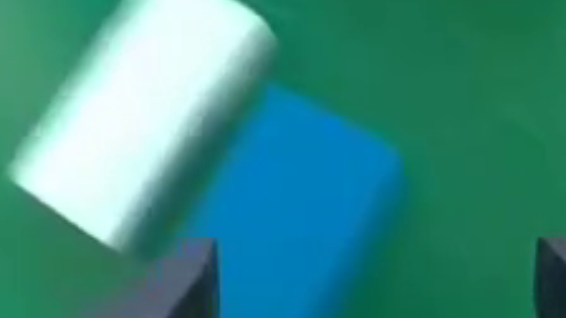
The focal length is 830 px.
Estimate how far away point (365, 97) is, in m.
0.187
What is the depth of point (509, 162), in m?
0.178
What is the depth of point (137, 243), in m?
0.186
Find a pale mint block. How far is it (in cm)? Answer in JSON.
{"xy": [142, 104], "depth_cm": 18.1}
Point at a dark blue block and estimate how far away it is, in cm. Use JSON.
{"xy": [284, 253], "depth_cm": 15.4}
